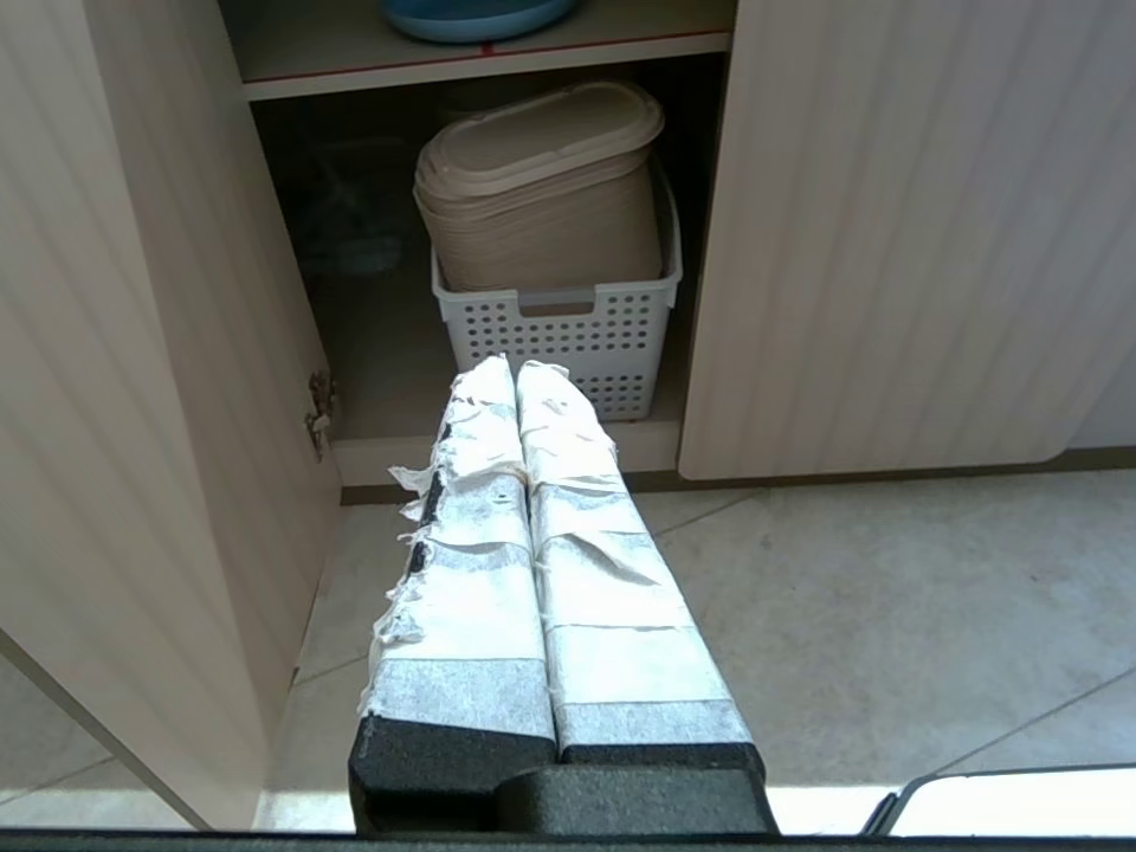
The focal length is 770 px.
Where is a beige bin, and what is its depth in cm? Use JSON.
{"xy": [535, 191], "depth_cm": 72.4}
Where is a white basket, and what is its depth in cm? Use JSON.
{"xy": [598, 339], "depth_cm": 82.2}
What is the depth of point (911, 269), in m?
0.66
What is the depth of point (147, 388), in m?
0.51
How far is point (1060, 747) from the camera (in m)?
0.68
